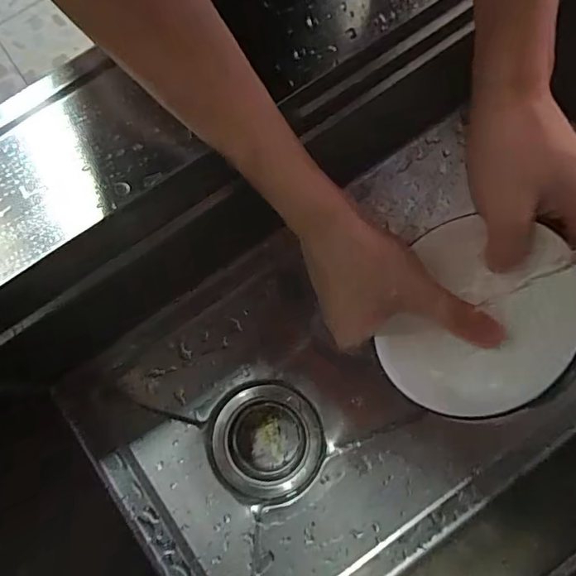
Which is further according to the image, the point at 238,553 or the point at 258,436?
the point at 258,436

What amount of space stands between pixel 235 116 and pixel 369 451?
35.2 cm

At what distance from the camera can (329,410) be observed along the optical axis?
509mm

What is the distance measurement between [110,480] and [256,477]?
5.51 inches

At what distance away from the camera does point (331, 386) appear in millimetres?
514

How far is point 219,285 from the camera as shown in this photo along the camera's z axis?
519 millimetres

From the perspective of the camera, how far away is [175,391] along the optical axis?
1.660 feet

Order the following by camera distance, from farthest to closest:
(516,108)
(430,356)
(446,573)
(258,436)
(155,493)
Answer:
(258,436), (155,493), (446,573), (430,356), (516,108)

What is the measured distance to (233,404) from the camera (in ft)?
1.691

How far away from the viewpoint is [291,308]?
0.522 m

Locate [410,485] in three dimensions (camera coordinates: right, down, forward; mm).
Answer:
(117, 189, 484)

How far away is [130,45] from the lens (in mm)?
273

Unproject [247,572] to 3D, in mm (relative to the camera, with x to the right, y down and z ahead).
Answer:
(-38, 266, 472)

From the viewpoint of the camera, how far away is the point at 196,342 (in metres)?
0.515

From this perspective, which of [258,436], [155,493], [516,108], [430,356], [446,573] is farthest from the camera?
[258,436]

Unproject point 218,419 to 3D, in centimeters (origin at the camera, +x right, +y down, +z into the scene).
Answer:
(-7.0, 13.3, 51.4)

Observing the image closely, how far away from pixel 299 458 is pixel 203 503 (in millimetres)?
102

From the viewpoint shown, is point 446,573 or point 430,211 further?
point 430,211

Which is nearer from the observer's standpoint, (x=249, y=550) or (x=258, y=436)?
(x=249, y=550)

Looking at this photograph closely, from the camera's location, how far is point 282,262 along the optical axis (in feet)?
1.710

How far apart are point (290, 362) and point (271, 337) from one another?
3.2 cm

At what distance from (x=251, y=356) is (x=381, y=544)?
0.705ft

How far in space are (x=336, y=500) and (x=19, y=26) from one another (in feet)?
4.512
